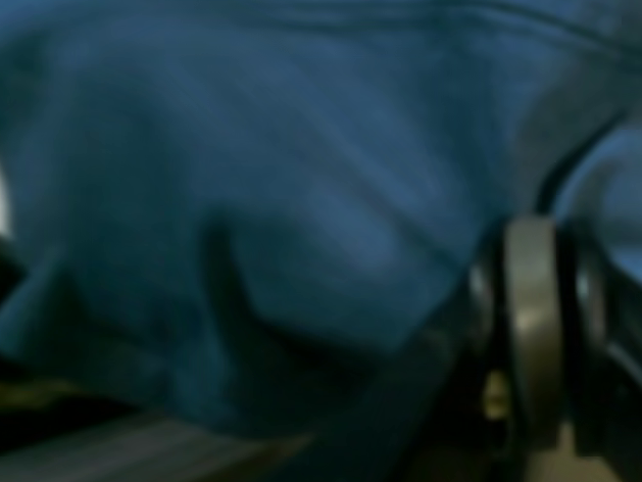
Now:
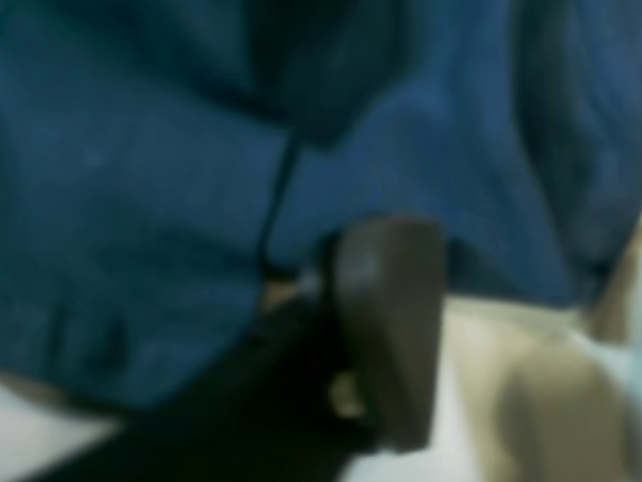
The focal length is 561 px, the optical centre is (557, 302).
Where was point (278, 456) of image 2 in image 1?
on the gripper
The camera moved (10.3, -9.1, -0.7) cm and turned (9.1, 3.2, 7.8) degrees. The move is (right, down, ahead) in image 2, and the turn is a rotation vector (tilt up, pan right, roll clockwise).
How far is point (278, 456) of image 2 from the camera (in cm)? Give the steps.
Same point in image 1: it moves with the camera, so can't triangulate
Estimated depth ≈ 7.2 cm
